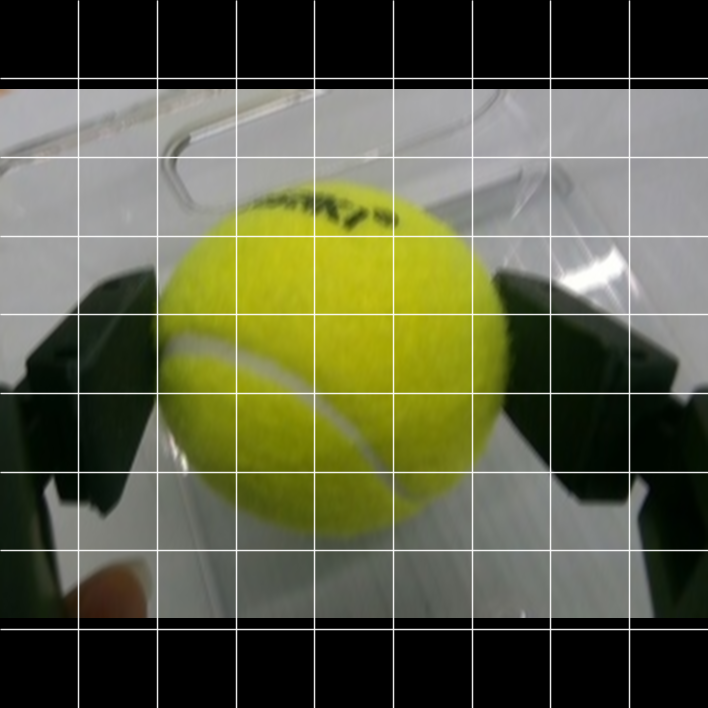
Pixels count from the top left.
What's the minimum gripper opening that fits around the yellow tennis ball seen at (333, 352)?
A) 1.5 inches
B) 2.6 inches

B)

